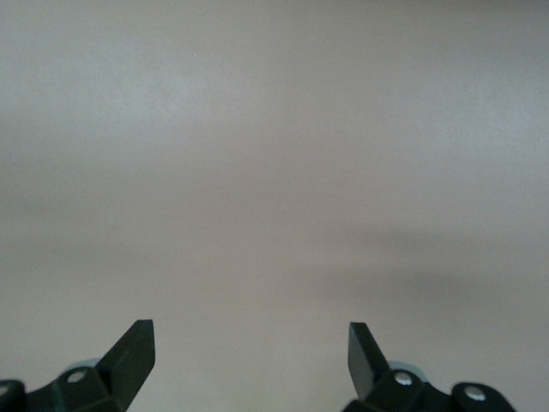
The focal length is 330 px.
The spot at pixel (196, 306) has a depth from the camera of twenty-three inches.
The spot at pixel (272, 162) sits twenty-one inches from the camera.
The Euclidean distance from the spot at pixel (165, 357) to the spot at pixel (41, 160) measures sixteen inches.
The spot at pixel (328, 267) is at a depth of twenty-two inches.
The estimated depth of the spot at pixel (165, 357) from the camera is twenty-four inches.
